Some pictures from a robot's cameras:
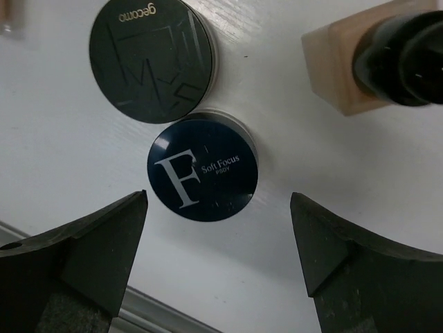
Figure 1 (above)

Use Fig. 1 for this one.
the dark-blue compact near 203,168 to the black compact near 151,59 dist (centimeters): 6.0
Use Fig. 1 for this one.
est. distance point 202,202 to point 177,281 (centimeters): 10.2
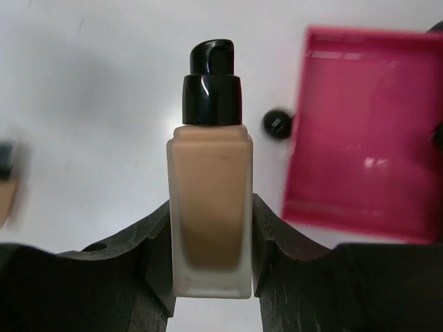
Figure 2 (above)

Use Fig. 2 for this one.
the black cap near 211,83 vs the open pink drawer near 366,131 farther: open pink drawer
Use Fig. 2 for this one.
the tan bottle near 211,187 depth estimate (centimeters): 10.3
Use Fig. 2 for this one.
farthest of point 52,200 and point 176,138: point 52,200
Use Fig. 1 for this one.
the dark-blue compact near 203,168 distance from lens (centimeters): 14.6
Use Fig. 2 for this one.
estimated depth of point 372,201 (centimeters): 25.6
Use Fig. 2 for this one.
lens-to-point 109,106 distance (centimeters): 28.5
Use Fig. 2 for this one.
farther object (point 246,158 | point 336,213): point 336,213
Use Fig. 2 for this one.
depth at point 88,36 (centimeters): 28.4
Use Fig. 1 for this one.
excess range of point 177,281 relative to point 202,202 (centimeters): 6.5
